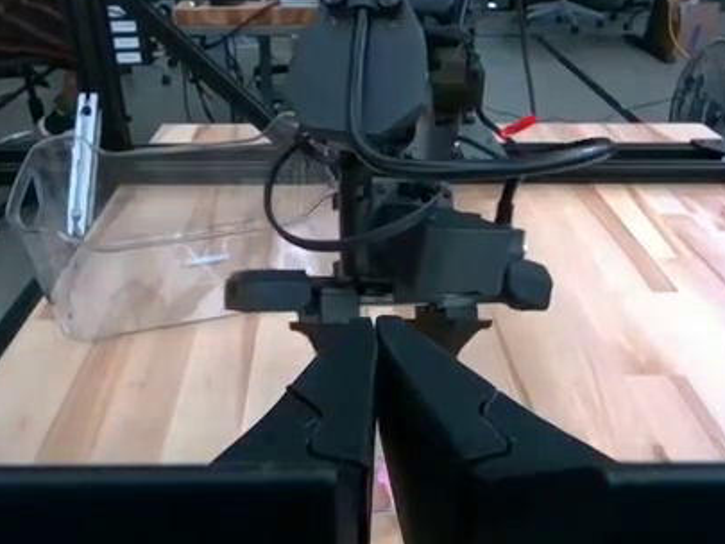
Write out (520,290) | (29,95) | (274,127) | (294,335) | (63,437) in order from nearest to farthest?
(520,290), (63,437), (294,335), (274,127), (29,95)

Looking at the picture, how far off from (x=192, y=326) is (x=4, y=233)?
2.199 meters

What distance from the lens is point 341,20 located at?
9.75 inches

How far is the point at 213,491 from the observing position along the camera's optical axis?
35 millimetres

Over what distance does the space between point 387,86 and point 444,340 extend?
0.148m

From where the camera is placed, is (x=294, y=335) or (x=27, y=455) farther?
(x=294, y=335)

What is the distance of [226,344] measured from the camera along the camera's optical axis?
437mm

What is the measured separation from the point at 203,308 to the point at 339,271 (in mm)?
174

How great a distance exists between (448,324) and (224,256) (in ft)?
0.601

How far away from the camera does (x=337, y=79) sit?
244 mm

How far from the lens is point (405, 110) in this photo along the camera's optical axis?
248 mm

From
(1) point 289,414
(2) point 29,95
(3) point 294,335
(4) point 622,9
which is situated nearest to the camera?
(1) point 289,414

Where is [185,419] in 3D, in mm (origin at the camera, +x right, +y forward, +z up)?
(-116, 378, -96)

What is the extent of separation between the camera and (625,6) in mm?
4651

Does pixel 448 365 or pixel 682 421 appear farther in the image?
pixel 682 421

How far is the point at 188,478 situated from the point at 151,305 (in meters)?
0.419

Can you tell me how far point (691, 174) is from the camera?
0.673 metres

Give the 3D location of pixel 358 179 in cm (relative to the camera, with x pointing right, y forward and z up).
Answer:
(-0.2, 30.7, 4.9)

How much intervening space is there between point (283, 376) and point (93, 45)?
1.320 ft

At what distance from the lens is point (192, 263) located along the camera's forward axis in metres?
0.416

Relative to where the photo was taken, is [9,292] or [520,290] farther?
[9,292]

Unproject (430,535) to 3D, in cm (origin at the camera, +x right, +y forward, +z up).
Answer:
(0.8, 7.5, -3.3)

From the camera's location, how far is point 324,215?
416 millimetres
